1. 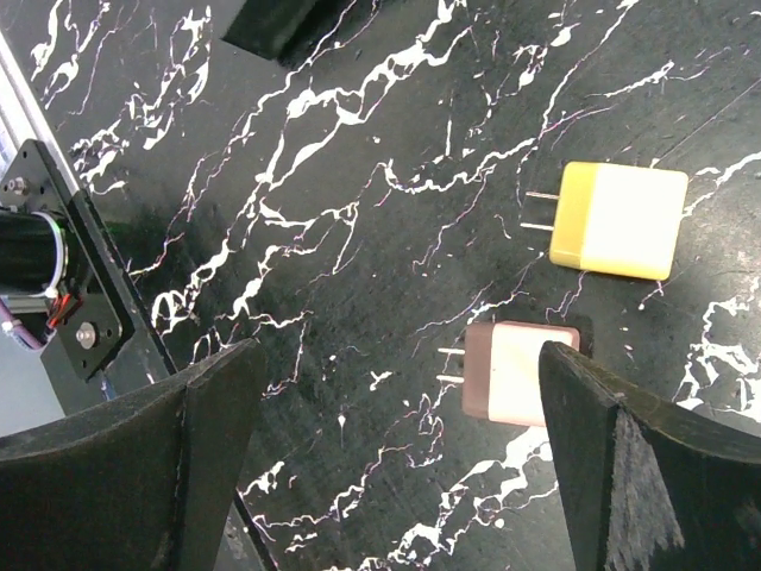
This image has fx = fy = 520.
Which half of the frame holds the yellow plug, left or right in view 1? right
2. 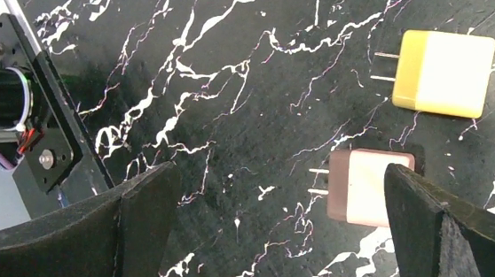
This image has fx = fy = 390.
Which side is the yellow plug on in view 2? right
